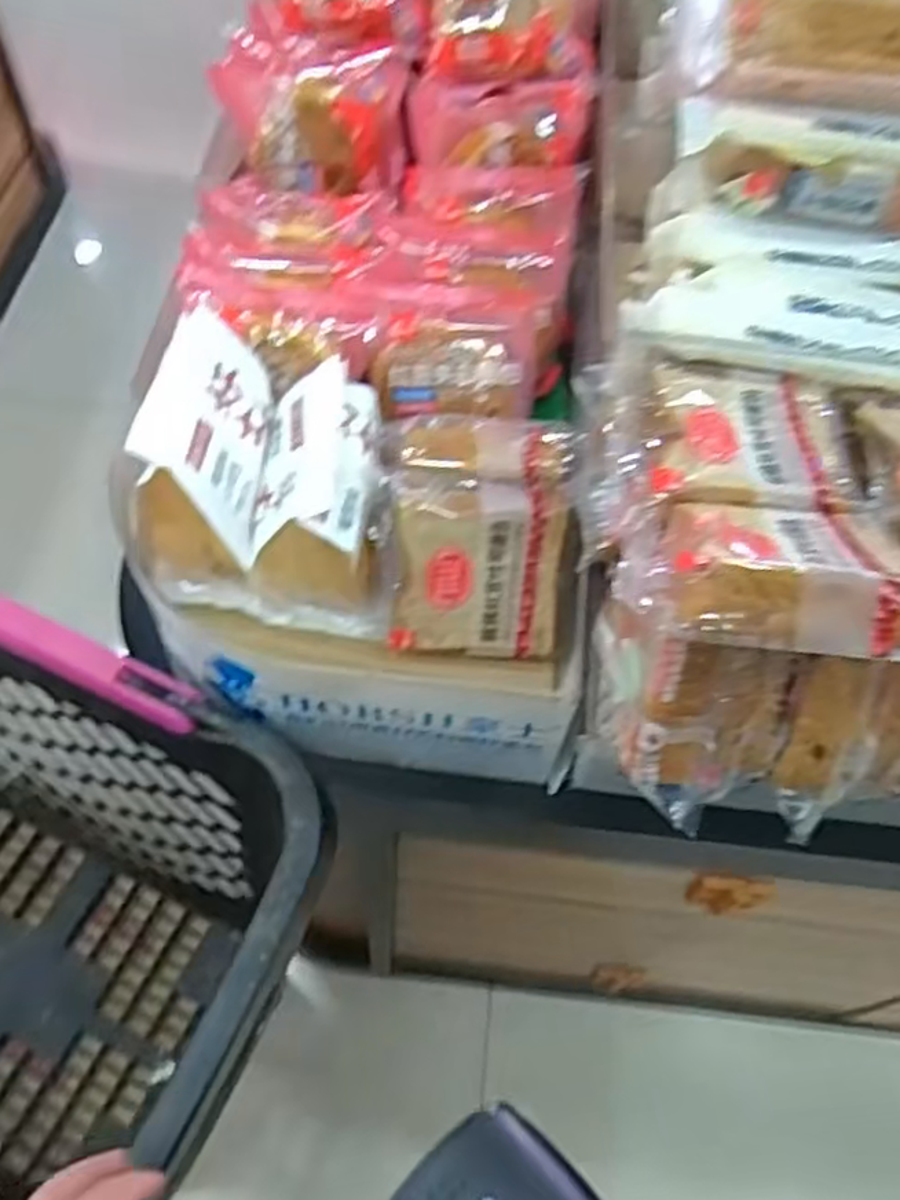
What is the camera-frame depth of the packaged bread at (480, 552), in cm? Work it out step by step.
Edge pixels: (480, 418), (480, 658)
Actual size parallel to the image plane ≈ 15.0 cm
Size in pixels = 658 − 418 = 240 px
Focal length ≈ 920 px
Distance from the camera = focal length × actual size / size in pixels = 920 × 15.0 / 240 = 57.5 cm
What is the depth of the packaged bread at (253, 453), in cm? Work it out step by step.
Edge pixels: (204, 304), (204, 603)
Actual size parallel to the image plane ≈ 18.3 cm
Size in pixels = 603 − 304 = 299 px
Distance from the camera = focal length × actual size / size in pixels = 920 × 18.3 / 299 = 56.3 cm
